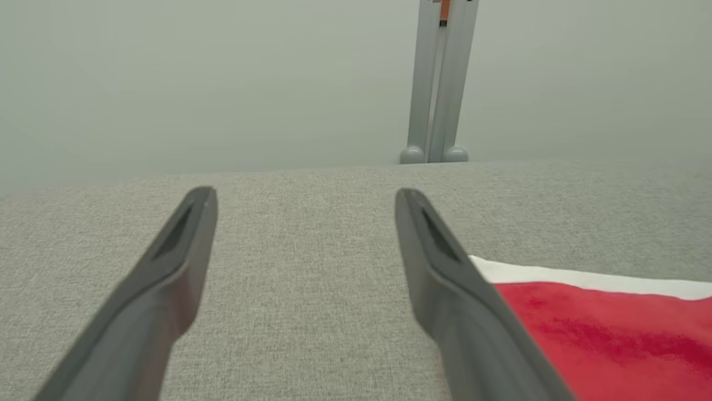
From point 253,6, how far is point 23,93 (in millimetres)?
382

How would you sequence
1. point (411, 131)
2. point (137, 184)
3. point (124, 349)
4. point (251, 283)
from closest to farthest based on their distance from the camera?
point (124, 349) < point (251, 283) < point (137, 184) < point (411, 131)

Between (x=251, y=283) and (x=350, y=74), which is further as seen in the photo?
(x=350, y=74)

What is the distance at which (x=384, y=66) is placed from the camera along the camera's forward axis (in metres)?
0.674

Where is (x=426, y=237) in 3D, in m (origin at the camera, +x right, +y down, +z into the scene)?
(0.014, 0.007, 0.094)

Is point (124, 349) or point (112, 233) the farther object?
point (112, 233)

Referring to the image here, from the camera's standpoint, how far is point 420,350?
0.798ft

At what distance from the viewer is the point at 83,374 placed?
0.186 ft

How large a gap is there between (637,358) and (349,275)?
0.150m

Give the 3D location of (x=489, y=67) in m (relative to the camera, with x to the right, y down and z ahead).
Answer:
(0.197, -0.198, 0.690)

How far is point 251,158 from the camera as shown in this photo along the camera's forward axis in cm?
72.4

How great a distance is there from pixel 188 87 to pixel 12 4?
0.873 feet

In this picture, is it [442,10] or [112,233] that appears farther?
[442,10]

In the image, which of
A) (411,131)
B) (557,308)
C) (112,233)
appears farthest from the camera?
(411,131)

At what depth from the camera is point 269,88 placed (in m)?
0.664

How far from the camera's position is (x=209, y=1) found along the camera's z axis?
1.919ft

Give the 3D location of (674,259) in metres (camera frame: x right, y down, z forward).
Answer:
(0.204, 0.038, 0.316)

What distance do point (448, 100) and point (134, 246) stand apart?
542 mm

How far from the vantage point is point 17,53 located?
578mm

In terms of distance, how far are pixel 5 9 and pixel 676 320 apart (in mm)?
784

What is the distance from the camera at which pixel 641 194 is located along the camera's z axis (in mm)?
392

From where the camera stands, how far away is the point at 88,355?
0.059 m

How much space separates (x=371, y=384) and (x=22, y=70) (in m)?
0.684
